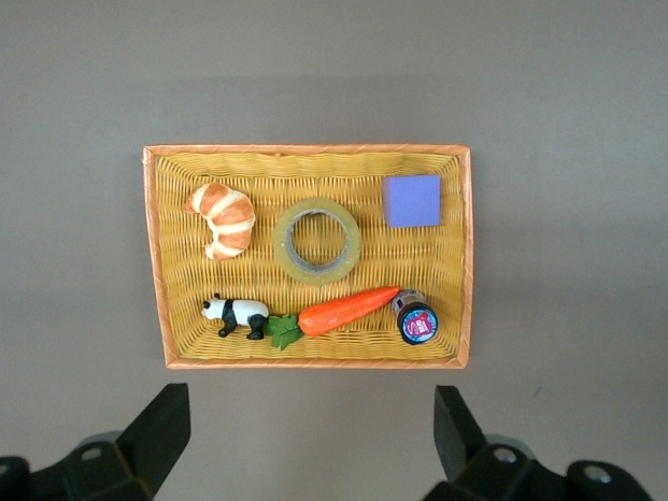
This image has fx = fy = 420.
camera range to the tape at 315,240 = 57.6 cm
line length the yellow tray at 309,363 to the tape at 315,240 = 16.5 cm
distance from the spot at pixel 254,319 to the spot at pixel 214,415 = 18.0 cm
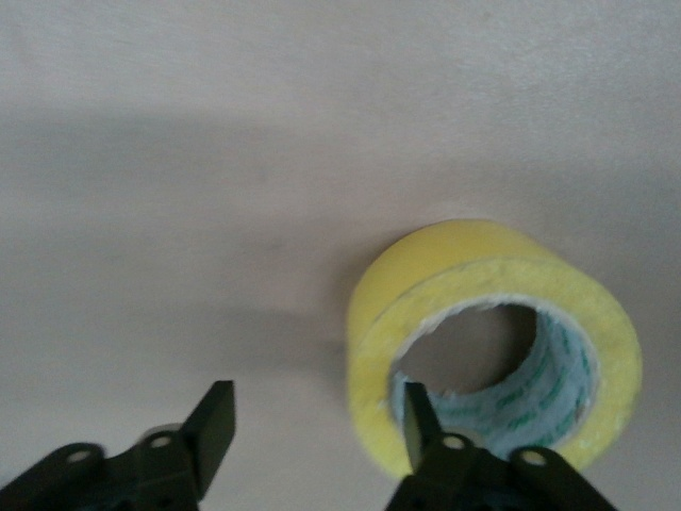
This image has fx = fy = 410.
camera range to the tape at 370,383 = 14.2 cm
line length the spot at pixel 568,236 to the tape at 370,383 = 10.7 cm
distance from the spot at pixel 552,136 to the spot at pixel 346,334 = 12.1 cm
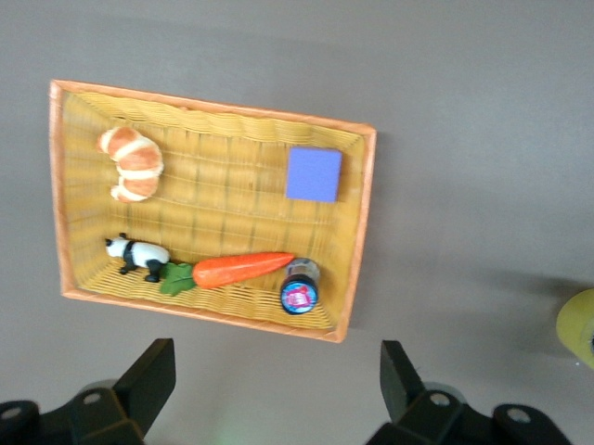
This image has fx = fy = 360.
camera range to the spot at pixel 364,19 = 44.7 cm
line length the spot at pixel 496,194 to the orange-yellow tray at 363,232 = 20.2 cm
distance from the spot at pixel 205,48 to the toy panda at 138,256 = 29.4 cm
